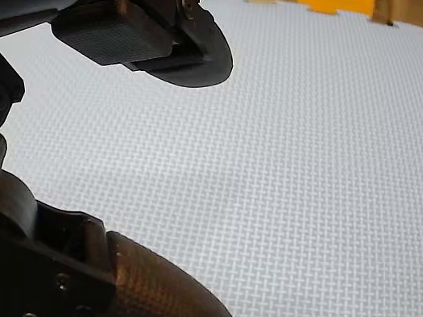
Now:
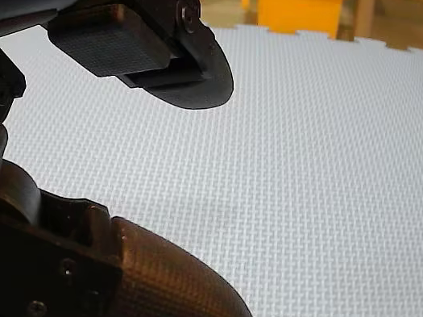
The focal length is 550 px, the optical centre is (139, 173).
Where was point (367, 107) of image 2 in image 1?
[398, 95]
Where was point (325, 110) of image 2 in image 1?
[357, 96]
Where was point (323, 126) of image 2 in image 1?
[354, 113]
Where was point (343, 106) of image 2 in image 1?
[375, 92]
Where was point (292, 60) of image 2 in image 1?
[326, 39]
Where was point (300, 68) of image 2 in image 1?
[334, 48]
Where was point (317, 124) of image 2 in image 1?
[349, 111]
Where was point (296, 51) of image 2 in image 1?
[330, 29]
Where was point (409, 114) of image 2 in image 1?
out of view
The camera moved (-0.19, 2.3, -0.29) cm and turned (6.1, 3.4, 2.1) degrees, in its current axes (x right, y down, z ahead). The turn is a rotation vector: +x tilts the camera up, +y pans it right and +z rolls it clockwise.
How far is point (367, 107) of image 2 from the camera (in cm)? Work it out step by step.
Match in image 1: (398, 95)
Lens distortion: too large to triangulate
Depth by eye ≈ 35.6 cm
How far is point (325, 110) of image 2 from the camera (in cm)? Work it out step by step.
Match in image 1: (357, 96)
Lens distortion: too large to triangulate
Depth by eye ≈ 35.5 cm
